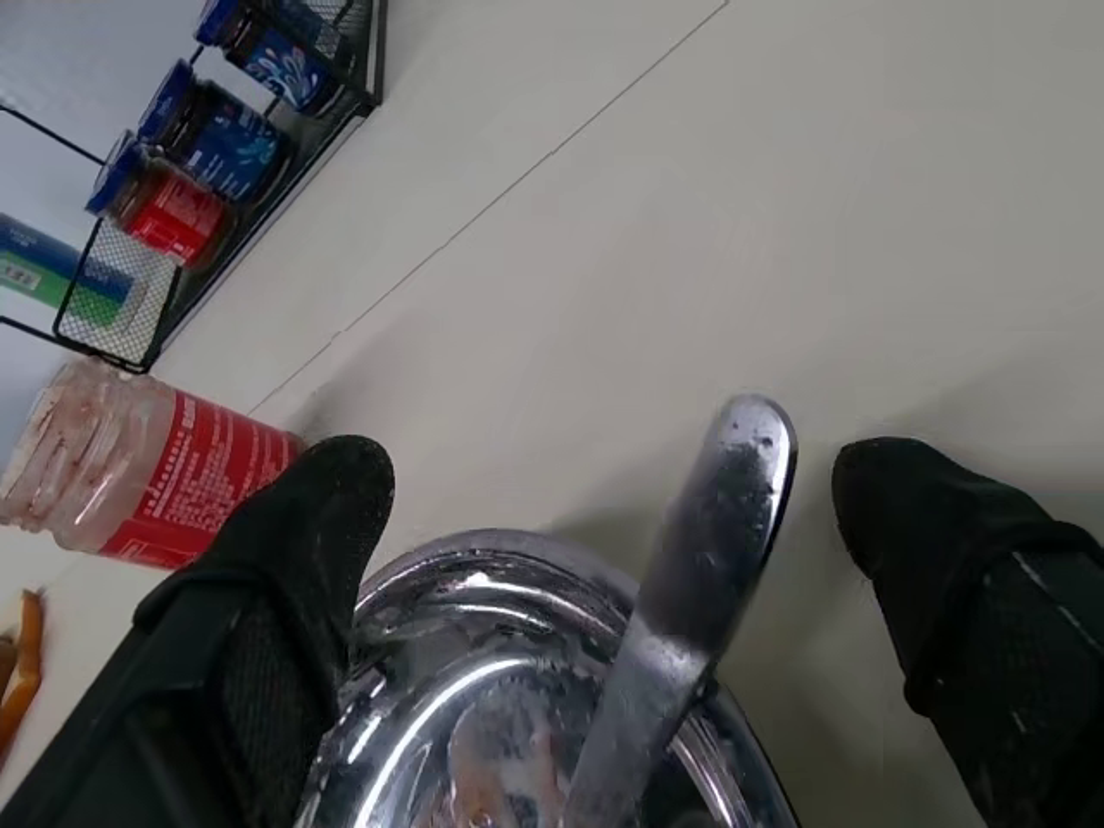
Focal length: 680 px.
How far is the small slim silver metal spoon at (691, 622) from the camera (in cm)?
8.2
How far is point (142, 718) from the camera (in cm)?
6.2
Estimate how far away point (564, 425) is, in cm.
16.2
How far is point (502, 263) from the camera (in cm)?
21.4
